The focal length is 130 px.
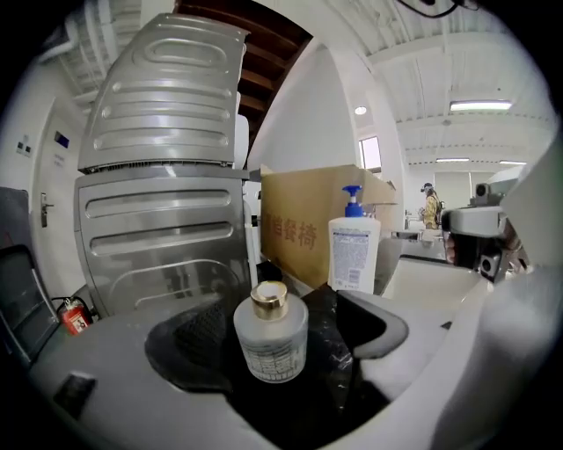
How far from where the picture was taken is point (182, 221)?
1.003ft

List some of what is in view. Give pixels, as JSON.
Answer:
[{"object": "bottle", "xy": [270, 338]}]

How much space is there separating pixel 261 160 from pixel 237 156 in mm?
1506

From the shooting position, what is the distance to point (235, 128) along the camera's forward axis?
15.20 inches

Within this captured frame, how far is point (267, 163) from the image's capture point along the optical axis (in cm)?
165.3

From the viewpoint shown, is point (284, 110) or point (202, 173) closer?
point (202, 173)

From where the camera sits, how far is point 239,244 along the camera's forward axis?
0.412m

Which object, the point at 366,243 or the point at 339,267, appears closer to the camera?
the point at 366,243

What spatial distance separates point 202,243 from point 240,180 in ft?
0.728

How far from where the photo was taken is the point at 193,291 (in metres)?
0.325

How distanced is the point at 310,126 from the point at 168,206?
1293mm

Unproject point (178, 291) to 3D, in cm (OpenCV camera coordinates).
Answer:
(-29.6, 19.0, 29.7)

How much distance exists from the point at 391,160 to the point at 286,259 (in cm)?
166.2

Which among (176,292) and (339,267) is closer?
(339,267)

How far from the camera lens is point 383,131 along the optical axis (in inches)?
46.31

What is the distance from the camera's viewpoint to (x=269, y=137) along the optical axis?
1564 mm

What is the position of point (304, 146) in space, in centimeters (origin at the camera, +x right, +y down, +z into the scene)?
(21.4, -75.1, 114.5)

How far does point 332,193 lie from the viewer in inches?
14.93
